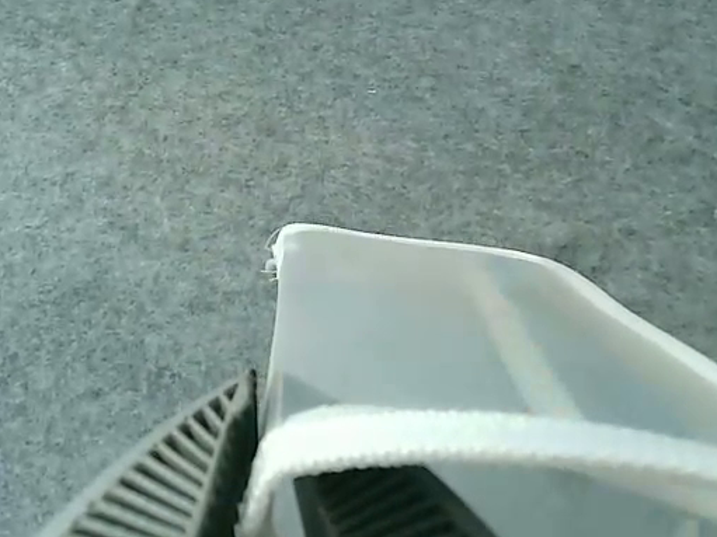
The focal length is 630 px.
<question>Find the pouch. Give the pixel, then the depth in metres.</question>
<answer>(469,337), 0.268 metres</answer>
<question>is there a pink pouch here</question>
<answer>Nope.</answer>
